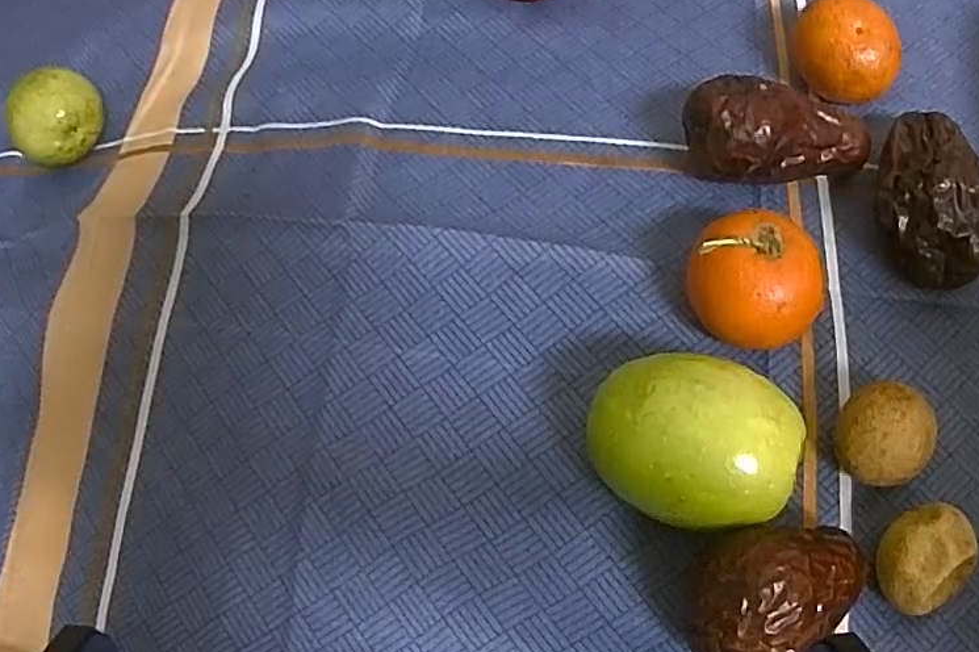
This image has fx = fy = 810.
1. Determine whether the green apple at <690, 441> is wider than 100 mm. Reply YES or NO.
NO
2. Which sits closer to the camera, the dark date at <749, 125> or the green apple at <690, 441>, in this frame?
the green apple
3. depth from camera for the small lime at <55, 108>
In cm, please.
26.0 cm
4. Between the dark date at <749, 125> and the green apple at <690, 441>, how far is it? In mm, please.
90 mm
